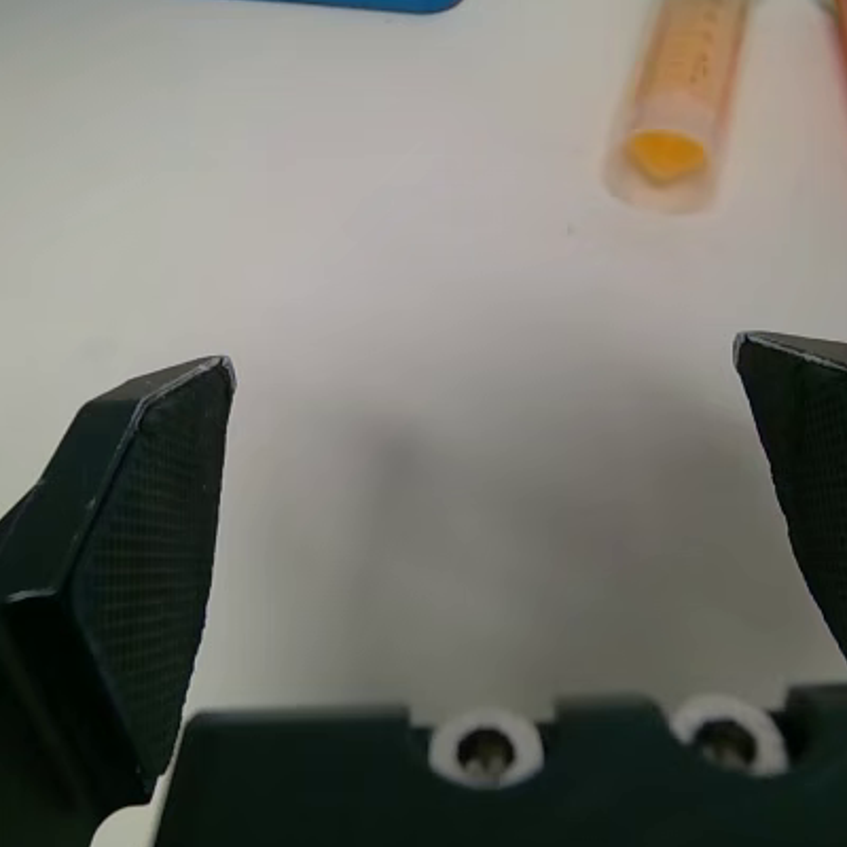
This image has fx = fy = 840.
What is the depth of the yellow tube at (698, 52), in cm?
22.6
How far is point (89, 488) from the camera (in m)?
0.066
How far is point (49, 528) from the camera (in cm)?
6.3
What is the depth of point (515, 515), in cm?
16.3
